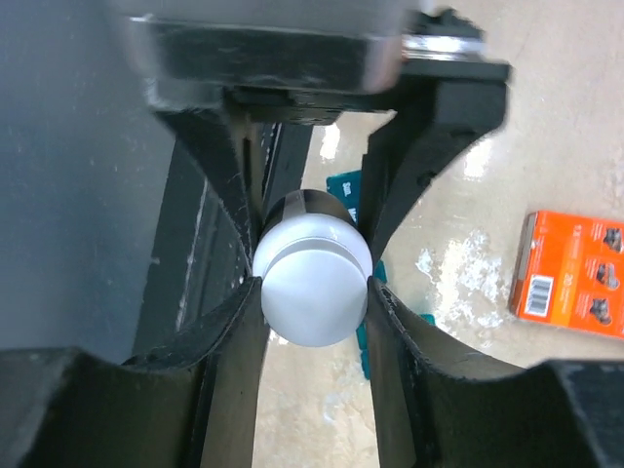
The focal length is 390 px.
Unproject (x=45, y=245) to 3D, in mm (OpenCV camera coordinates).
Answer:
(-330, 6, 456)

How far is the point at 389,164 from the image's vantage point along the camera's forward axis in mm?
148

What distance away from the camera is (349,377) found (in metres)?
0.394

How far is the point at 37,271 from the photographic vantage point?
459mm

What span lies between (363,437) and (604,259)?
28.0cm

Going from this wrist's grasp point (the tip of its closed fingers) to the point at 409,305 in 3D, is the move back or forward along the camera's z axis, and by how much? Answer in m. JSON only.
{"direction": "forward", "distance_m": 0.233}

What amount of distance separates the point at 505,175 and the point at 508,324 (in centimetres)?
14.3

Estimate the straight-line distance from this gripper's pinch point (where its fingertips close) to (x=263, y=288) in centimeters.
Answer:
2.5

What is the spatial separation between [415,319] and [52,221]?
1.633 ft

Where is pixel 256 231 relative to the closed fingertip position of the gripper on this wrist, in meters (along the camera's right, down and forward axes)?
(-0.027, -0.022, 0.024)

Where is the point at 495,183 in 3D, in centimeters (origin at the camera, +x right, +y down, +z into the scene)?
(16.9, -5.4, 36.7)

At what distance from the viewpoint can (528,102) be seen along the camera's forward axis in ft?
1.187

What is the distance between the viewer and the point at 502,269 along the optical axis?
365mm

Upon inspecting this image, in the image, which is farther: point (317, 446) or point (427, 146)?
point (317, 446)

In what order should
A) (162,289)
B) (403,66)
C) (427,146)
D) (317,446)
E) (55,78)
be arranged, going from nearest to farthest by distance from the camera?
1. (403,66)
2. (427,146)
3. (317,446)
4. (162,289)
5. (55,78)

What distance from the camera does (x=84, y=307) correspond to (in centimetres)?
44.6

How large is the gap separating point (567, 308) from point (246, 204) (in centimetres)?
31.3

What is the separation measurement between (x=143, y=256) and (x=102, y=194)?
9.0cm

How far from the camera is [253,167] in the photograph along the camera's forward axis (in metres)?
0.162

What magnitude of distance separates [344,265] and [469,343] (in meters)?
0.290

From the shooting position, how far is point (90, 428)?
0.121 ft

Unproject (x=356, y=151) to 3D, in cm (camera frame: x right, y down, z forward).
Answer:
(3.8, -9.1, 39.3)

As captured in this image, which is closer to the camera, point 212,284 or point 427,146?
point 427,146

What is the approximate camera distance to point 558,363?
3.4 cm

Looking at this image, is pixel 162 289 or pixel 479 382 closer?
pixel 479 382

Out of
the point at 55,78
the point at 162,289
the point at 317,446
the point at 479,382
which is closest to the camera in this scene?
the point at 479,382

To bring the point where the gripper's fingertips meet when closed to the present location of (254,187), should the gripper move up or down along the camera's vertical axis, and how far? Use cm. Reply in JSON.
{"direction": "up", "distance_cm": 4.1}
